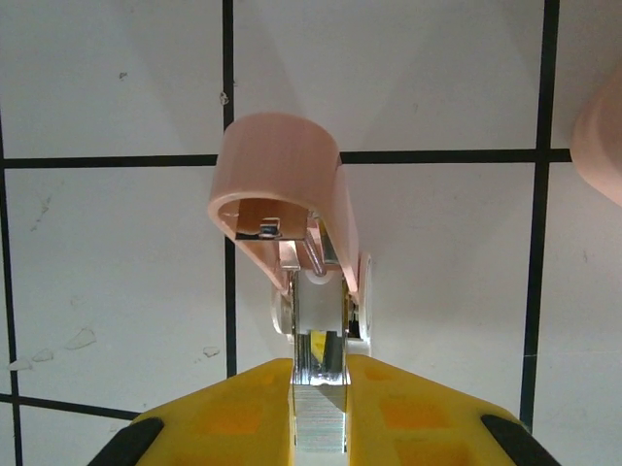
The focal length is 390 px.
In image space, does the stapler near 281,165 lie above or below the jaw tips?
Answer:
above
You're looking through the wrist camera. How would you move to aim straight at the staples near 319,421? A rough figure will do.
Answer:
right: 0 centimetres, down: 1 centimetre
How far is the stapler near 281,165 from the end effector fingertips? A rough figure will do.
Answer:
6 centimetres
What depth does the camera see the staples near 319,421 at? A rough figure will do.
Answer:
9 centimetres
